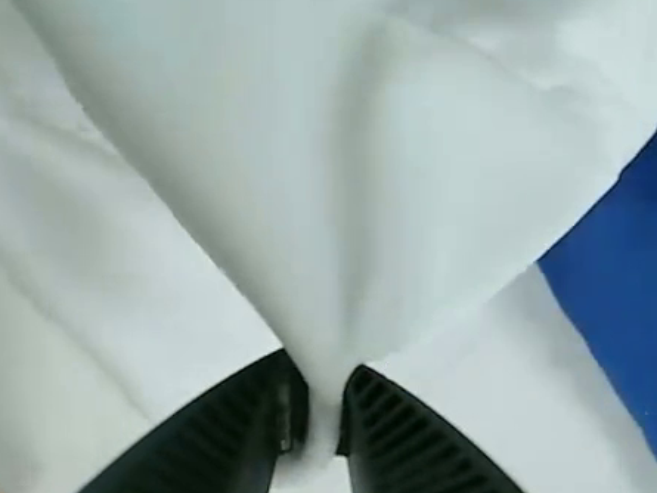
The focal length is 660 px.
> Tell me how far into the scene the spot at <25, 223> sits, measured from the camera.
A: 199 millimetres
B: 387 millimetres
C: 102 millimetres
A
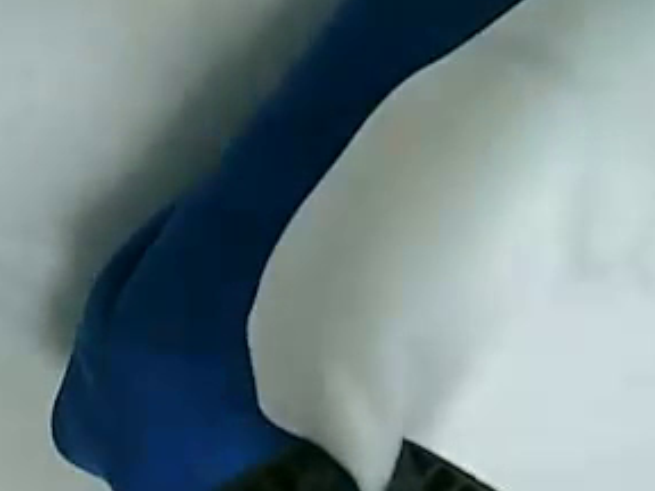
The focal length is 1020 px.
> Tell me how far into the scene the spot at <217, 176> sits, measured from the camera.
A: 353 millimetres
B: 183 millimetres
B
